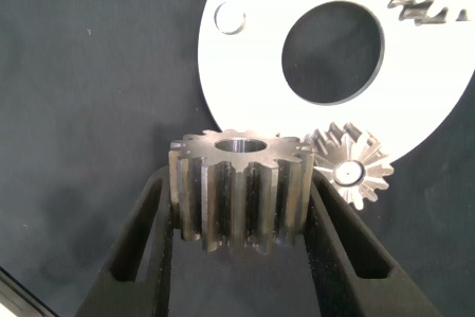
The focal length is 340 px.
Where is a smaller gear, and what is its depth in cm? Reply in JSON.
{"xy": [351, 158], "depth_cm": 17.0}
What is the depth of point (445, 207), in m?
0.203
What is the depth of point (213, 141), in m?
0.109
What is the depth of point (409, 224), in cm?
21.1
